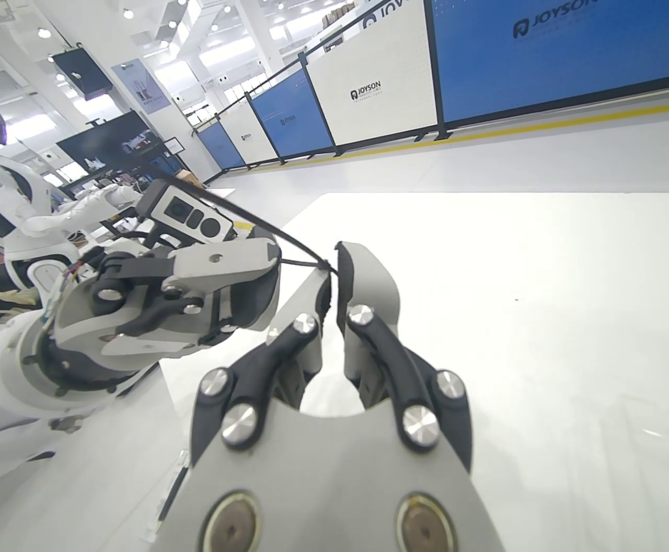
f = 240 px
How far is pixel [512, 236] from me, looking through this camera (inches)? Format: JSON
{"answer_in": 13.0}
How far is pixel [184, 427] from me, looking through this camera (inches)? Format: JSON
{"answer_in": 12.4}
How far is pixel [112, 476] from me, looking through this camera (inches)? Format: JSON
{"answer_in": 41.6}
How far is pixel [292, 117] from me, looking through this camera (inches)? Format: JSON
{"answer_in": 126.4}
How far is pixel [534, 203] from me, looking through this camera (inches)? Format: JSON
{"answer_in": 14.1}
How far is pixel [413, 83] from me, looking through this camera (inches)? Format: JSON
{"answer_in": 87.0}
